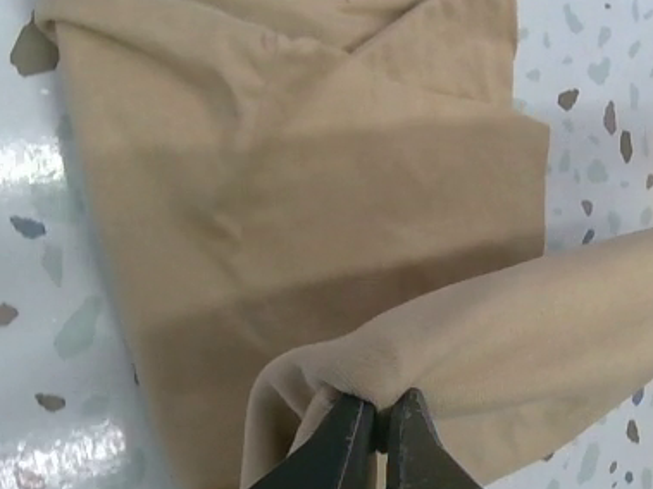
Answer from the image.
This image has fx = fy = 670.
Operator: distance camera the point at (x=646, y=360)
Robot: 198 mm.
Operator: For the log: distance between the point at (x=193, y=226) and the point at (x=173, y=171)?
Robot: 22 mm.
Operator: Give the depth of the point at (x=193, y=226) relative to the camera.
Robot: 268 mm.
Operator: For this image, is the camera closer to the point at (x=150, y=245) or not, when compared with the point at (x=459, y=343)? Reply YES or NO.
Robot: NO.
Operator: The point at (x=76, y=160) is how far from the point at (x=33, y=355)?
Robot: 71 mm.
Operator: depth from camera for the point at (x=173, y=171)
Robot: 267 mm.
